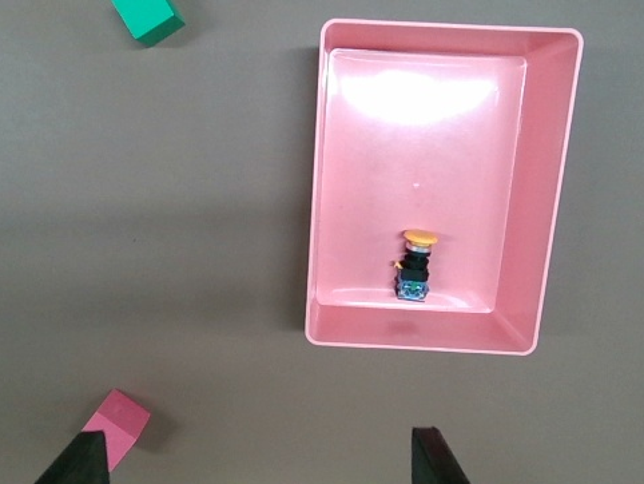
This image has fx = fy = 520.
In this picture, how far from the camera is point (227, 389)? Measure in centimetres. 66.3 centimetres
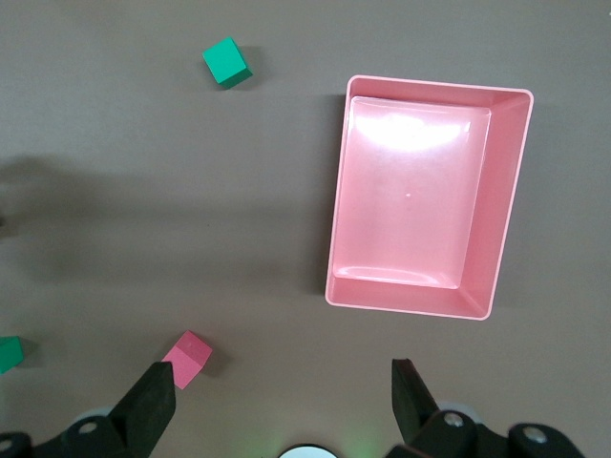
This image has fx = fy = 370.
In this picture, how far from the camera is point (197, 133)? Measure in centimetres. 60.3 centimetres
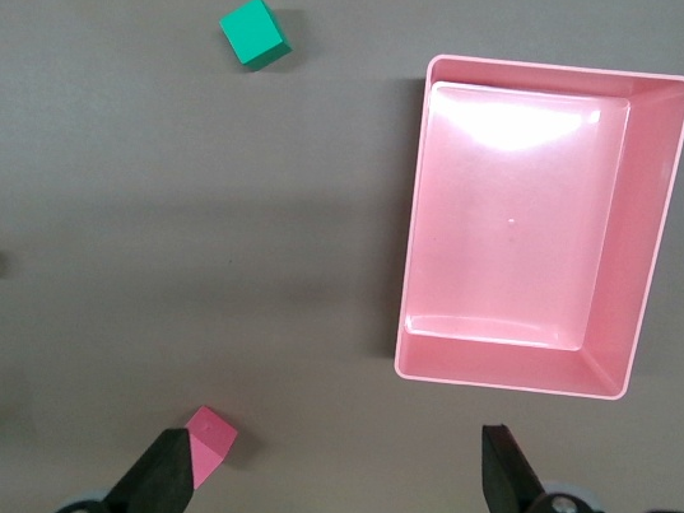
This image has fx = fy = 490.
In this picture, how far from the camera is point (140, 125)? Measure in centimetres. 58.5 centimetres
